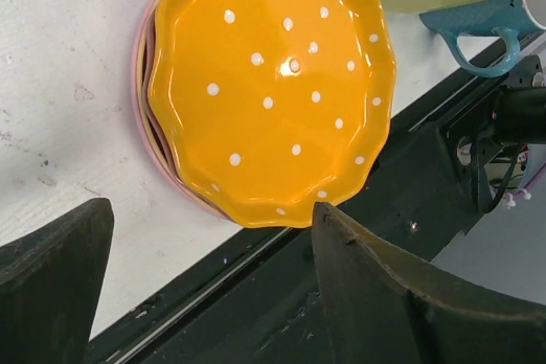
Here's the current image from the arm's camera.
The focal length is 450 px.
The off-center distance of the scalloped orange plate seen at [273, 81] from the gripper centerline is 0.035 meters to the right.
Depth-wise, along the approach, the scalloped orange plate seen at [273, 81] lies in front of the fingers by 0.151 meters.
